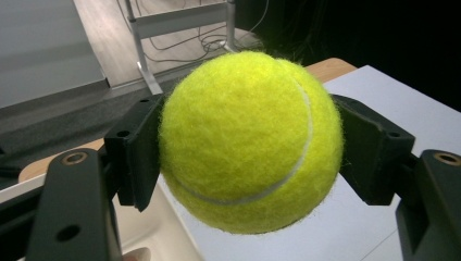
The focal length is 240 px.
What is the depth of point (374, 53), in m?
1.284
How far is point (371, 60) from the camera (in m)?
1.312
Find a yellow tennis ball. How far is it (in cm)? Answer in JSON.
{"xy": [250, 138], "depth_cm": 7.3}
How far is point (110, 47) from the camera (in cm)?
210.8
